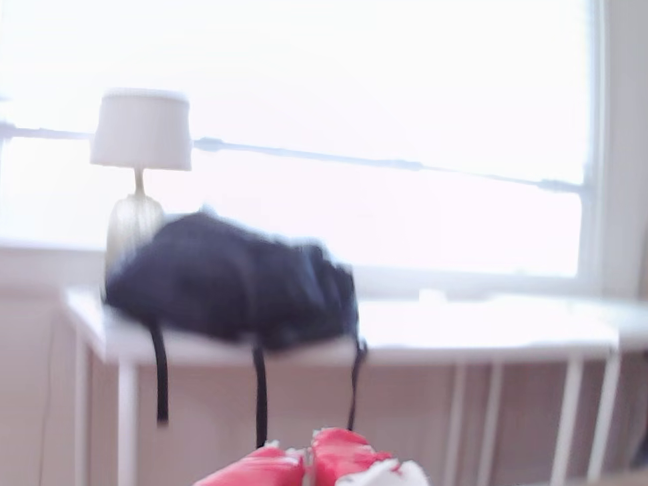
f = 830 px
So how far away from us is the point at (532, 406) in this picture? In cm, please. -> 186.9
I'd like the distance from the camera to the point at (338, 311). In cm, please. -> 121.0
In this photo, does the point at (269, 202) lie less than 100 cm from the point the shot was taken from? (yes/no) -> No.
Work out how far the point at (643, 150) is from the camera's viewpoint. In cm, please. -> 198.1
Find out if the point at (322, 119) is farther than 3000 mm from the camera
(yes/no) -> No.
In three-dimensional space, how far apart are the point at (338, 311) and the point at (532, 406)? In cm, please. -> 86.4
